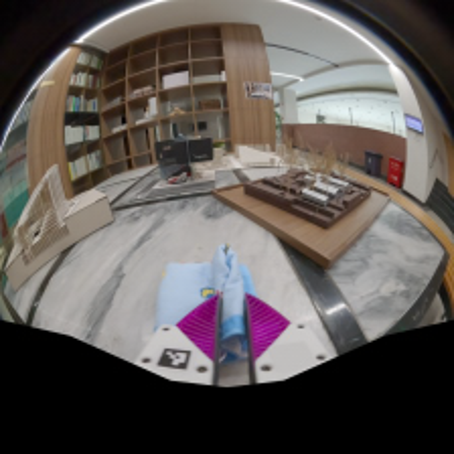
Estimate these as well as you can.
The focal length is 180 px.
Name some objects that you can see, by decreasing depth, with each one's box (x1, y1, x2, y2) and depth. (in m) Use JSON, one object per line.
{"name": "black monitor", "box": [156, 140, 188, 178], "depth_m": 0.788}
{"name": "black monitor", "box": [188, 138, 213, 162], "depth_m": 0.661}
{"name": "brown architectural model", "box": [243, 170, 371, 229], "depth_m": 0.382}
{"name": "wooden board", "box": [213, 184, 389, 268], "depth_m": 0.291}

